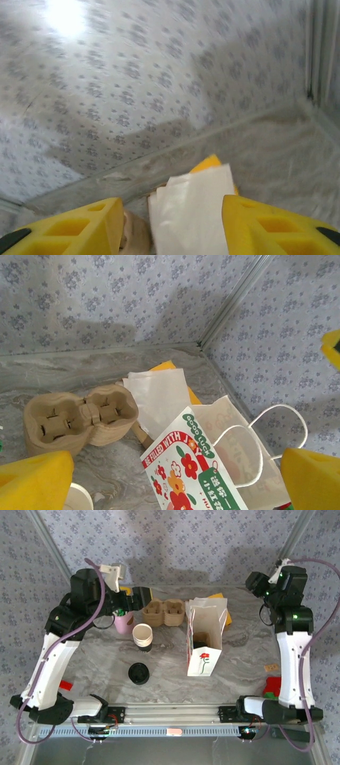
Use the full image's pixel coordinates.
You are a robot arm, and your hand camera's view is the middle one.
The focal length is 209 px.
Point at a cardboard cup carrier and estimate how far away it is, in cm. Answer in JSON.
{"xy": [79, 417], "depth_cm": 40.7}
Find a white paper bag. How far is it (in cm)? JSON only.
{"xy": [202, 467], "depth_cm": 35.4}
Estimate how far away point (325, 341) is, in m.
0.339
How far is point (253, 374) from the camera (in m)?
0.852
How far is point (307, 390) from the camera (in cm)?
70.0
